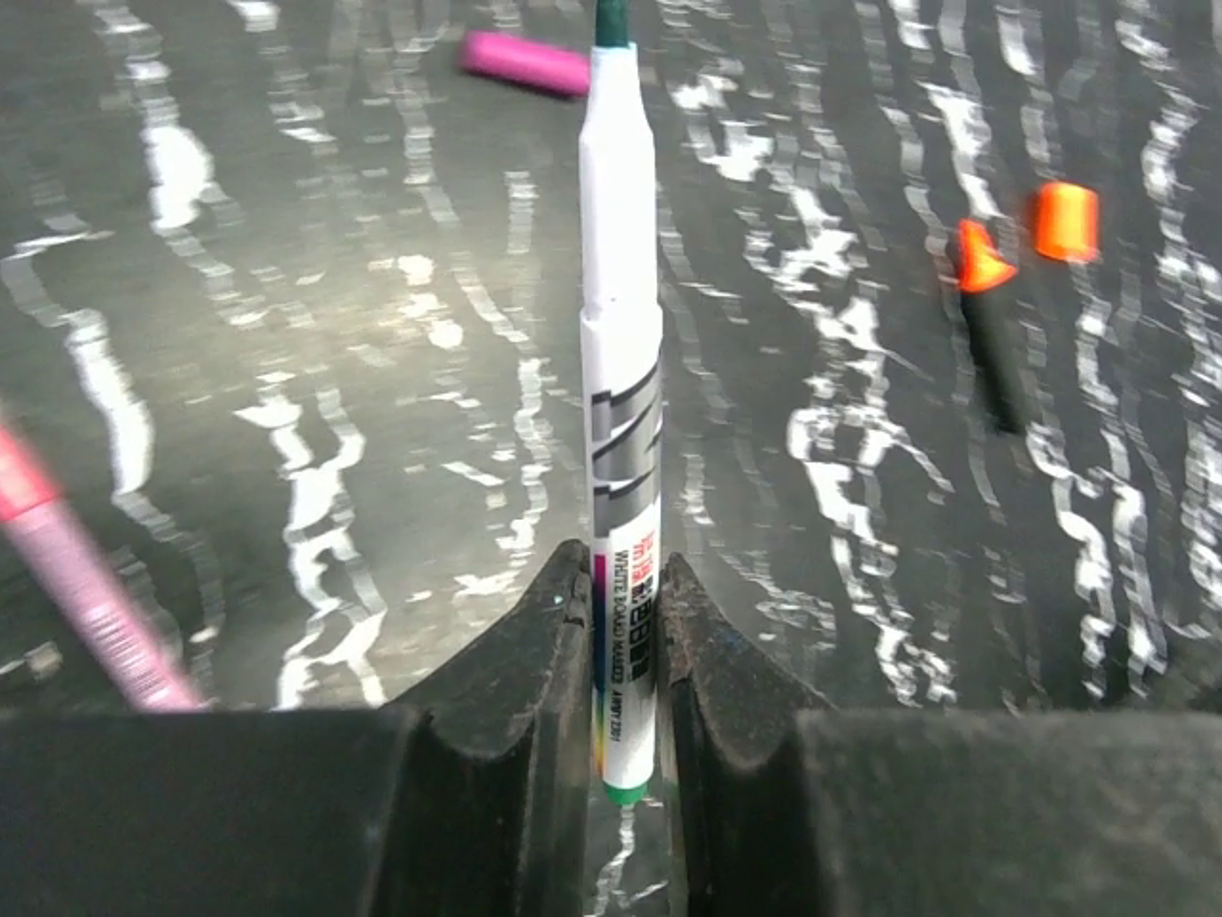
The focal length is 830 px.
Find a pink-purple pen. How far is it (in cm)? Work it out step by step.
Pixel: (44, 535)
Opposite edges: (27, 562), (77, 524)
Apparent size = √((77 − 27)² + (562 − 524)²) = 63 px
Actual size ≈ 1.5 cm
Distance from the camera = focal length × actual size / apparent size = 830 × 1.5 / 63 = 19.8 cm
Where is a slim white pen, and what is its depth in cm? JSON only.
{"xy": [619, 363], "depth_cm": 9.8}
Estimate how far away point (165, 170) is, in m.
0.22
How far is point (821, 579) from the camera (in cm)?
33.5
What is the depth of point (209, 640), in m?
0.23
